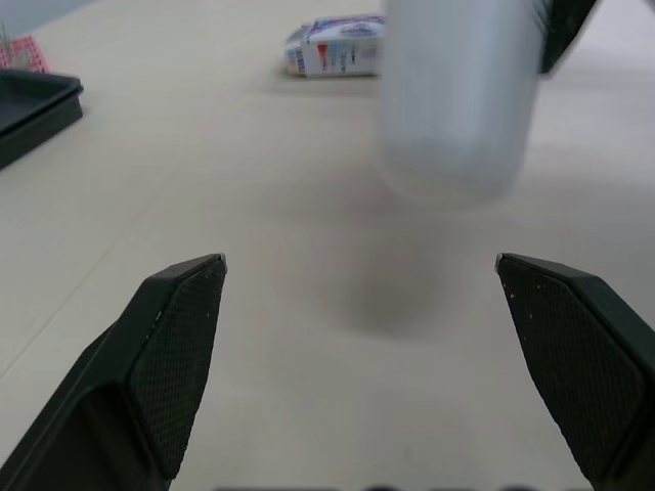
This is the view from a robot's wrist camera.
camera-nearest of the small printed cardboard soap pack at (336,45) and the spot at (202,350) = spot at (202,350)
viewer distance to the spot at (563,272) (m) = 0.078
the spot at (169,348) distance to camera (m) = 0.067
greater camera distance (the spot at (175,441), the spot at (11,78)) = spot at (11,78)
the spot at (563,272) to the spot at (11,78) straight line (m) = 0.494
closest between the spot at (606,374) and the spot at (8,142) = spot at (606,374)
